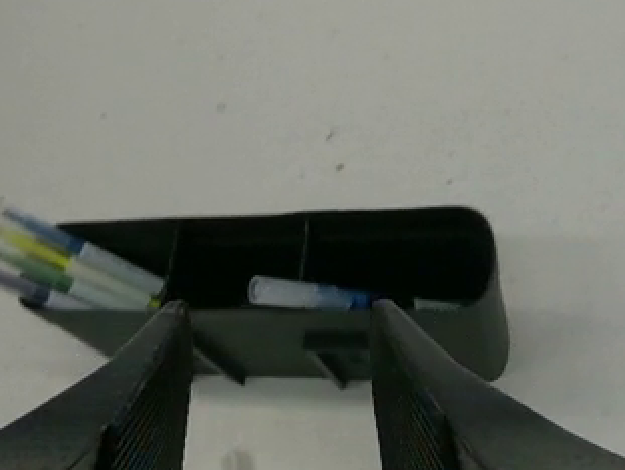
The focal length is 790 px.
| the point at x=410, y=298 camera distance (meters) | 0.380 |
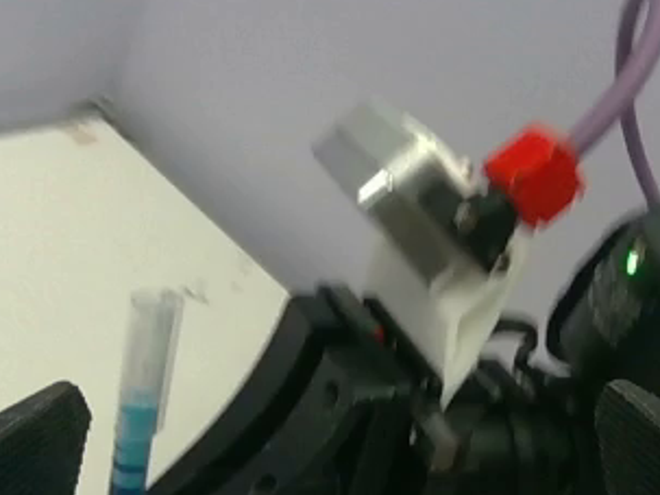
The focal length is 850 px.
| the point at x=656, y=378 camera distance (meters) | 0.243 |
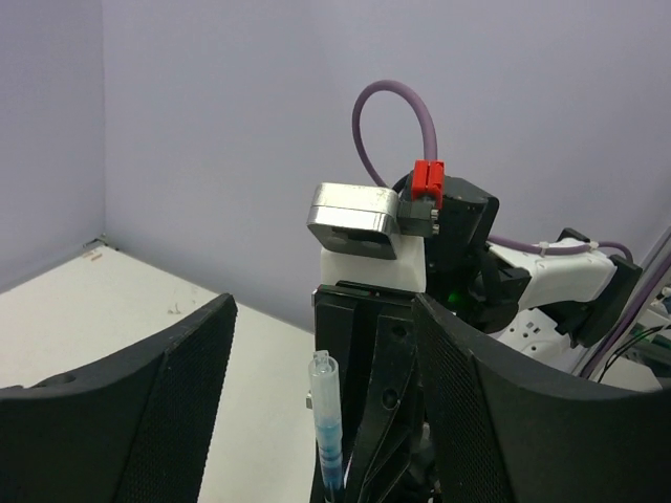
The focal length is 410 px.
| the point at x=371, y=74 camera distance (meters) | 0.654 |
